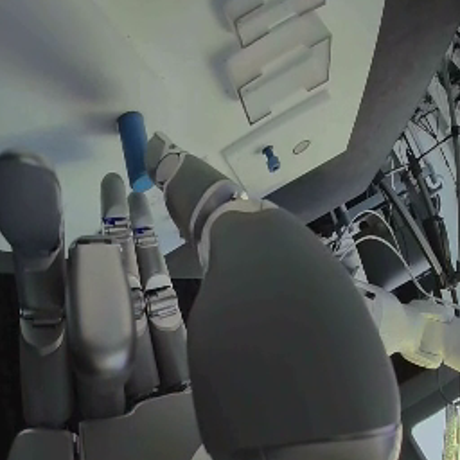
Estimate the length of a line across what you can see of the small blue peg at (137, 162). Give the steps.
Physical span ≈ 4.5 cm
Edges: (128, 112), (143, 191)
Apparent span = sqrt((143 - 128)^2 + (191 - 112)^2) = 80 px
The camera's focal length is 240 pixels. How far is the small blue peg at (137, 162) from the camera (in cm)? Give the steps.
Distance = focal length * physical span / apparent span = 240 * 4.5 / 80 = 13.5 cm
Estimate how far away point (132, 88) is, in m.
0.134
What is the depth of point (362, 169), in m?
0.447
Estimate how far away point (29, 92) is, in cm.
10.5
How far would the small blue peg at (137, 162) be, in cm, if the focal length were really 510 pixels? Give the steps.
Distance = focal length * physical span / apparent span = 510 * 4.5 / 80 = 28.7 cm
